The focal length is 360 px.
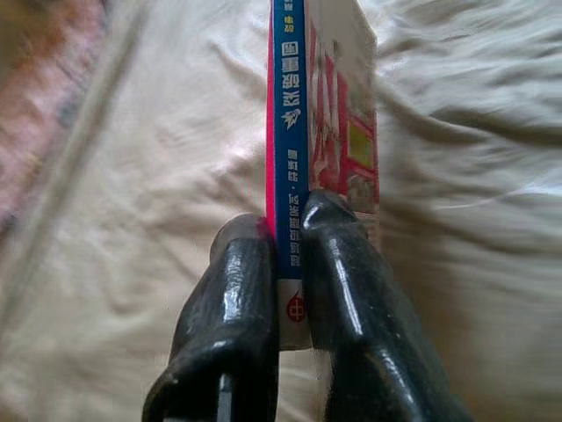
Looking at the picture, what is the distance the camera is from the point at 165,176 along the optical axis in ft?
1.422

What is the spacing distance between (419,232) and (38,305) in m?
0.519

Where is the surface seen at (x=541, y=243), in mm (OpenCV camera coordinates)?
(133, 18, 175)

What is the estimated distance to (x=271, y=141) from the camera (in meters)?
0.100

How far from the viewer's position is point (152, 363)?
31.5 cm

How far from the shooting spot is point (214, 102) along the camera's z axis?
1.462 ft

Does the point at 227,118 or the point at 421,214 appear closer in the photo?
the point at 421,214

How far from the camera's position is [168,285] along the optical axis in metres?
0.345

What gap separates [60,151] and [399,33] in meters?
0.709

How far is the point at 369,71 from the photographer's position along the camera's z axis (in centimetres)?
21.3

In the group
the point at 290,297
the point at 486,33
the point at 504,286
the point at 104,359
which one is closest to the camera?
the point at 290,297

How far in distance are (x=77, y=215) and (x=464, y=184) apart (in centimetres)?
53.9

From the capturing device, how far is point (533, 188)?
0.189m

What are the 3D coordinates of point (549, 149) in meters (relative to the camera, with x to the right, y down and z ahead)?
(0.150, -0.032, 0.192)

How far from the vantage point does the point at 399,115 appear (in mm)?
262

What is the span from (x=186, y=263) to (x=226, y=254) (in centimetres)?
28.4

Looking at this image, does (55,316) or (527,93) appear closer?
(527,93)

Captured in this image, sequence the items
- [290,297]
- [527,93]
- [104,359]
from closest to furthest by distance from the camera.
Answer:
[290,297]
[527,93]
[104,359]

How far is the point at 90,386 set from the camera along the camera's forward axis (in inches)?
13.99

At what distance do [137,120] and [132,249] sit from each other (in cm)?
25.4

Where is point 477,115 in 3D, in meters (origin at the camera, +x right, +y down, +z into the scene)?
(0.129, -0.060, 0.225)

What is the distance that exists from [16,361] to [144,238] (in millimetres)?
257

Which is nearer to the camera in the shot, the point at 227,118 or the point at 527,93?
the point at 527,93
